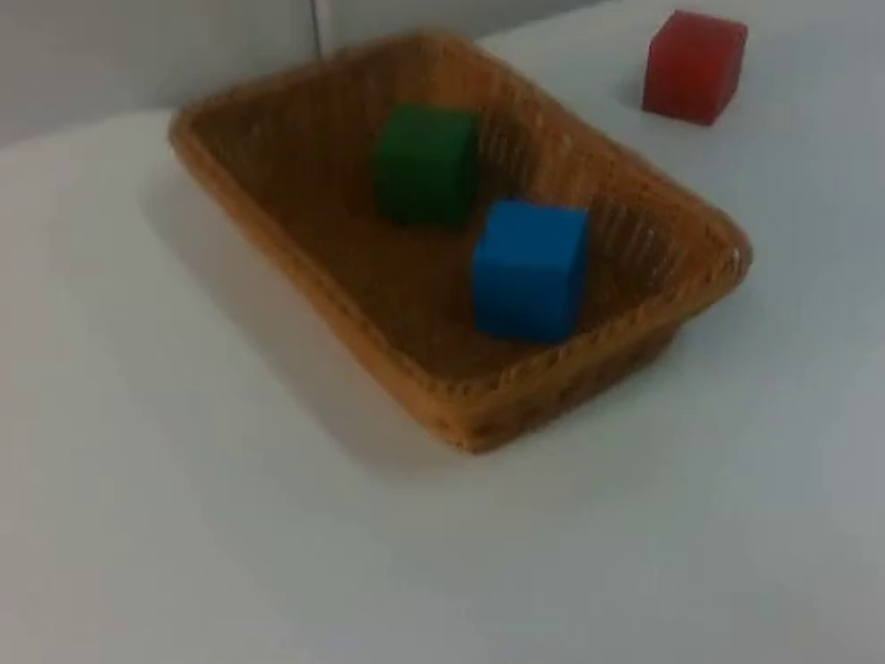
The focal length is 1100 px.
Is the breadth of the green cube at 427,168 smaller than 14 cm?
yes
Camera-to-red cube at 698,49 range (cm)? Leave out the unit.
69
